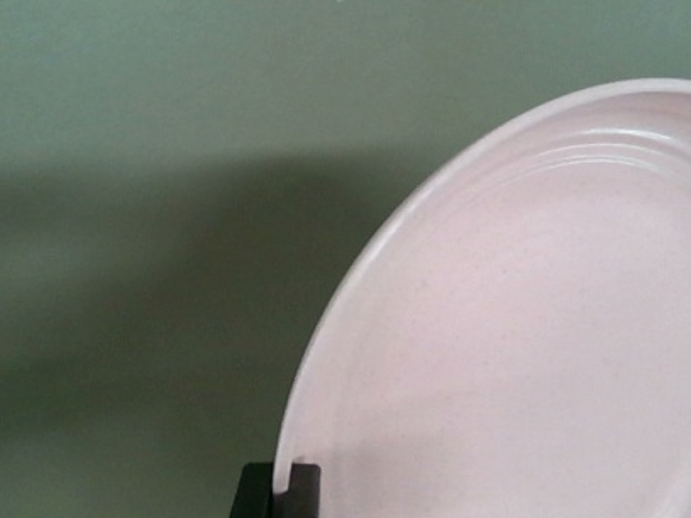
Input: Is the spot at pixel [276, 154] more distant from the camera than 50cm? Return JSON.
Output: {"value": false}
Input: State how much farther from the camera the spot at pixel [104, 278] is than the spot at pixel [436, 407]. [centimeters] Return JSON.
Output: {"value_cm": 13.9}
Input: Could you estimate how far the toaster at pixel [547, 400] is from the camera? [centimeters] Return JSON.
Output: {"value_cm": null}
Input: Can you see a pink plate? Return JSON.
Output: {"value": true}
